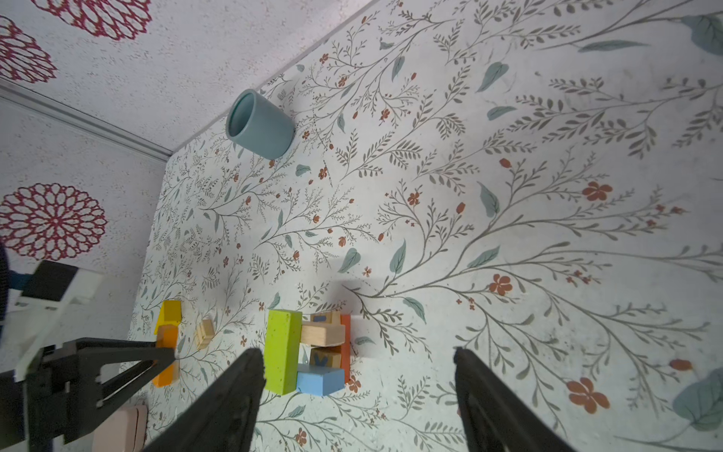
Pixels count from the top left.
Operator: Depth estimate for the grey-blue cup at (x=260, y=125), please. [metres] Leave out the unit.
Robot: 0.357
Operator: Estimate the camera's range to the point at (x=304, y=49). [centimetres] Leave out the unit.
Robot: 47.7
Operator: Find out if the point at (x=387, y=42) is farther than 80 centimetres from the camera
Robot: no
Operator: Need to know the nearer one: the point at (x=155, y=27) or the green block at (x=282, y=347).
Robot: green block at (x=282, y=347)
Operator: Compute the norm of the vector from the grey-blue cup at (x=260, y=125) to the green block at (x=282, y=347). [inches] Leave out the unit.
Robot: 10.9
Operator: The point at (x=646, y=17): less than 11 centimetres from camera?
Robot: no
